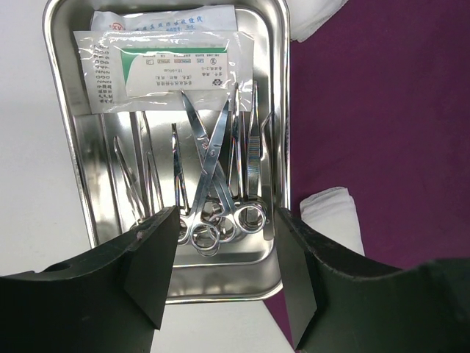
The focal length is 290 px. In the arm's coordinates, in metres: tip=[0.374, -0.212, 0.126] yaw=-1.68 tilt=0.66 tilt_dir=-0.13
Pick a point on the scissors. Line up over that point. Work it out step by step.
Scissors: at (232, 211)
Where the gripper would land: (228, 172)
Error right in the picture ≈ 0.003 m
Error up in the picture ≈ -0.034 m
Picture right, in the arm's axes = (cos(yaw), sin(yaw)) = (cos(-1.68), sin(-1.68)) = (-0.109, -0.994)
Picture up, in the arm's axes = (-sin(yaw), cos(yaw)) = (0.994, -0.109)
Move = error right × picture right + error up × picture up = 0.003 × (-0.109, -0.994) + (-0.034) × (0.994, -0.109) = (-0.034, 0.001) m
Goal = tip + move = (0.374, -0.212) + (-0.034, 0.001) = (0.340, -0.211) m
Distance to move = √((-0.034)² + 0.001²) = 0.034 m
Lined up to begin with (within 0.02 m)? 0.034 ≥ 0.02, so no
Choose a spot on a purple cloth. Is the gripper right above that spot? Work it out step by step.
Purple cloth: at (380, 77)
Where the gripper would land: (228, 172)
Error right in the picture ≈ 0.126 m
Error up in the picture ≈ 0.078 m
Picture right, in the arm's axes = (cos(yaw), sin(yaw)) = (cos(-1.68), sin(-1.68)) = (-0.109, -0.994)
Picture up, in the arm's axes = (-sin(yaw), cos(yaw)) = (0.994, -0.109)
Move = error right × picture right + error up × picture up = 0.126 × (-0.109, -0.994) + 0.078 × (0.994, -0.109) = (0.064, -0.134) m
Goal = tip + move = (0.374, -0.212) + (0.064, -0.134) = (0.438, -0.346) m
Distance to move = √(0.064² + (-0.134)²) = 0.148 m
Lined up (within 0.02 m)? 0.148 ≥ 0.02, so no
